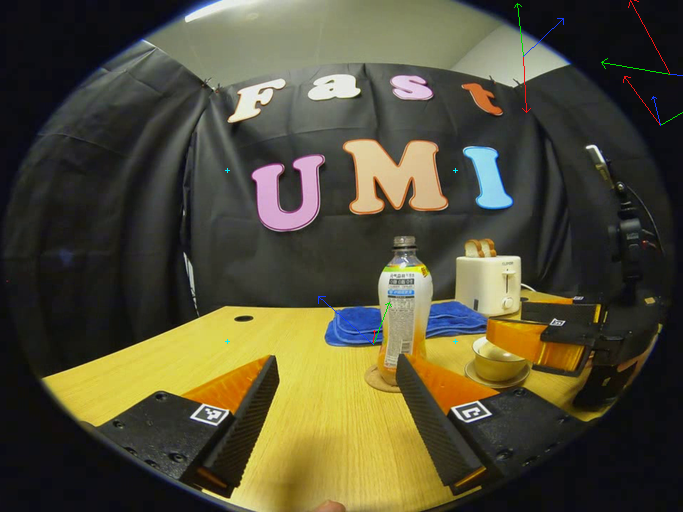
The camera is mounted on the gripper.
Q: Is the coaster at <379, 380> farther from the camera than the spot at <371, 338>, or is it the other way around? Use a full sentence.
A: In terms of distance to the camera, between the coaster at <379, 380> and the spot at <371, 338> the larger belongs to the spot at <371, 338>.
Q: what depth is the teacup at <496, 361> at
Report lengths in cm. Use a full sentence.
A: The distance from the camera to the teacup at <496, 361> is 17.4 centimeters.
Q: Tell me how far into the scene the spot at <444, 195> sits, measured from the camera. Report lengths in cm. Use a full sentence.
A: The spot at <444, 195> has a depth from the camera of 75.5 centimeters.
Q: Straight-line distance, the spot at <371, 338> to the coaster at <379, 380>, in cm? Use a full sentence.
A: The estimated distance from the coaster at <379, 380> to the spot at <371, 338> is 13.7 centimeters.
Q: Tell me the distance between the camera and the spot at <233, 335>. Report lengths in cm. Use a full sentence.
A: The spot at <233, 335> lies at roughly 42.3 centimeters from the camera.
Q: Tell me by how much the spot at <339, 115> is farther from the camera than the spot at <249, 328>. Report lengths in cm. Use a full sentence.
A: The depth offset of the spot at <339, 115> relative to the spot at <249, 328> is 28.1 centimeters.
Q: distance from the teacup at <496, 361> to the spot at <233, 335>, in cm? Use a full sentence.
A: Measured point to point, the teacup at <496, 361> and the spot at <233, 335> are 47.6 centimeters apart.
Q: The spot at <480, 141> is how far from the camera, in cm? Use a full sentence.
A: From the lens, the spot at <480, 141> is about 75.3 centimeters away.
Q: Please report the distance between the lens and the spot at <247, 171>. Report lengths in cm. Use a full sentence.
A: In this image, the depth of the spot at <247, 171> is roughly 75.2 centimeters.
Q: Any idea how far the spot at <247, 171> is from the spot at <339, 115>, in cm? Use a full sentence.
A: Measured point to point, the spot at <247, 171> and the spot at <339, 115> are 44.6 centimeters apart.
